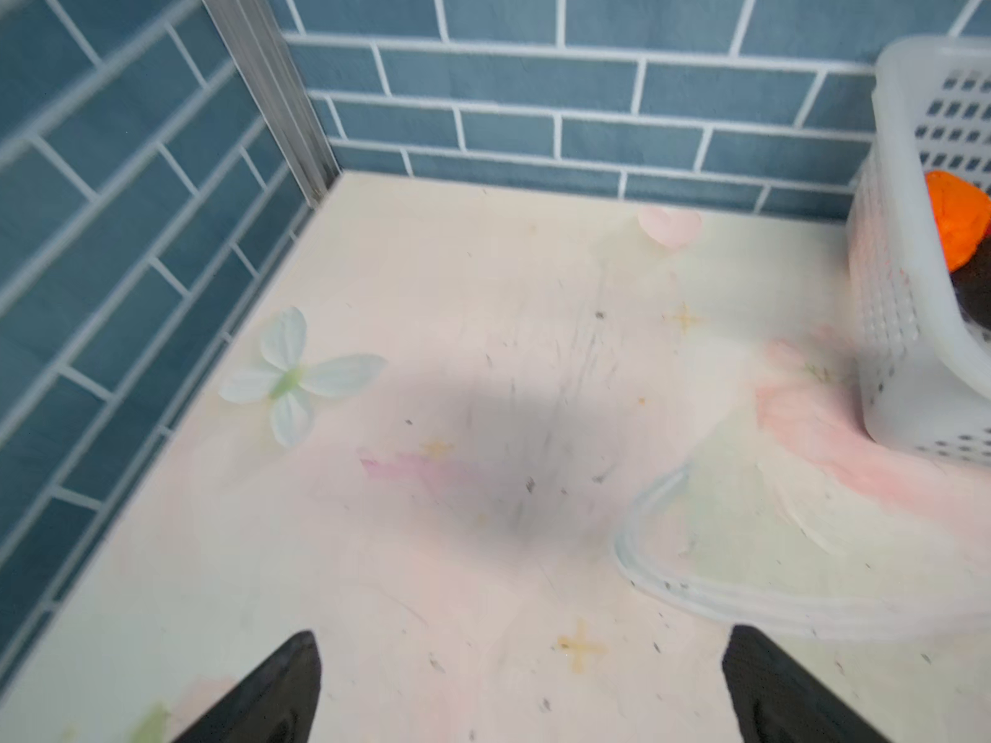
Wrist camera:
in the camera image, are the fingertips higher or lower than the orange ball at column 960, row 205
lower
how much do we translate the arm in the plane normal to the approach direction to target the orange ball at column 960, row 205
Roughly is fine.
right 11 in, up 3 in
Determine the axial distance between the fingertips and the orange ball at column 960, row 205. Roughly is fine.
around 9 in
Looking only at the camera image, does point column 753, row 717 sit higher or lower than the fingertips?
lower
